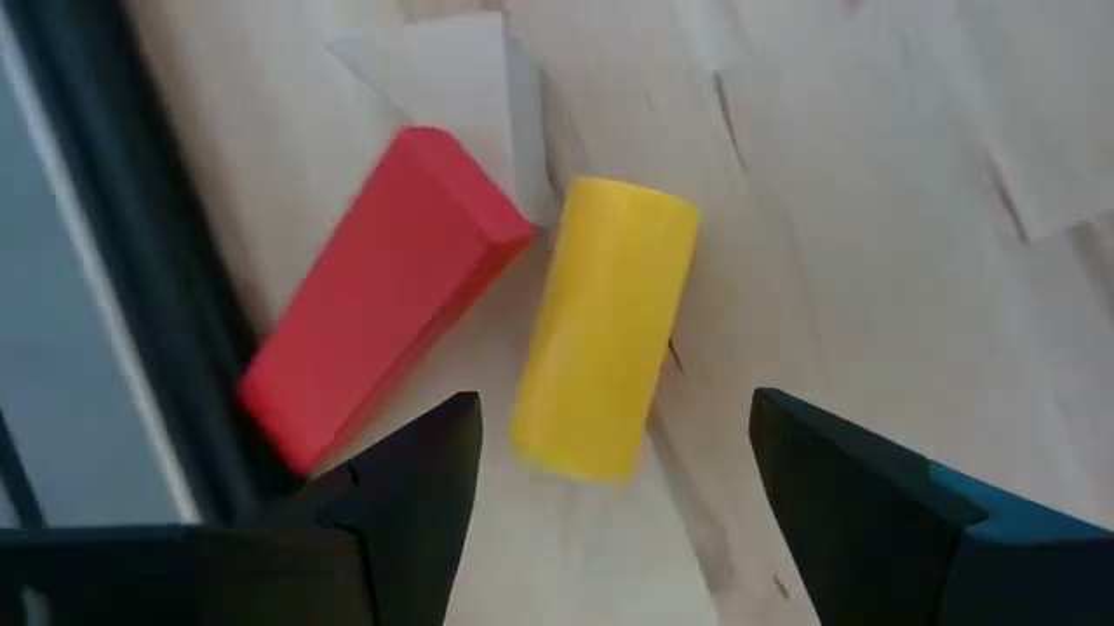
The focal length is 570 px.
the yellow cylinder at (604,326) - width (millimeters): 28
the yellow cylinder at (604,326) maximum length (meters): 0.059
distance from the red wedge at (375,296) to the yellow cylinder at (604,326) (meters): 0.047
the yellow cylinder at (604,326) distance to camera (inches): 4.4
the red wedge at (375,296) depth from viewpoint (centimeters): 11.4
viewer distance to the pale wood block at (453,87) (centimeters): 11.2
